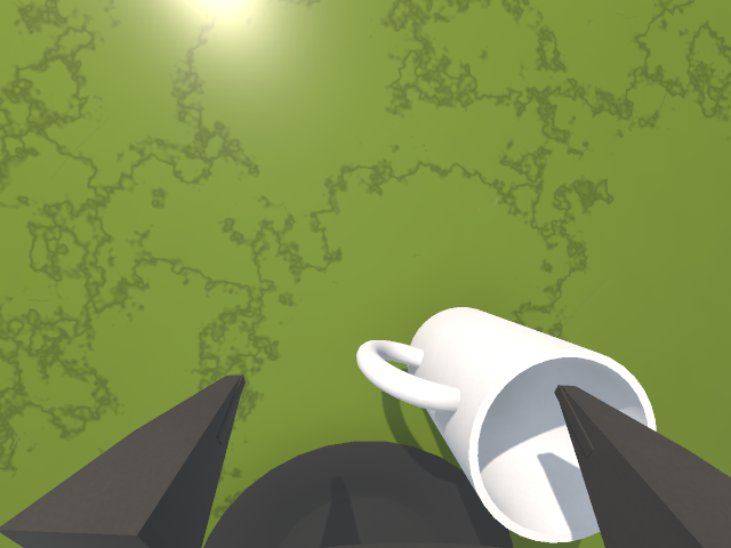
(1) the depth at the mug at column 517, row 417? Roughly is fine.
Solution: It's about 18cm away.
(2) Distance, the mug at column 517, row 417 to point column 428, row 250? Roughly is fine.
Solution: The distance is about 10cm.
(3) How much distance separates the camera from point column 396, row 258? Roughly is fine.
Solution: It's roughly 20cm from the lens.
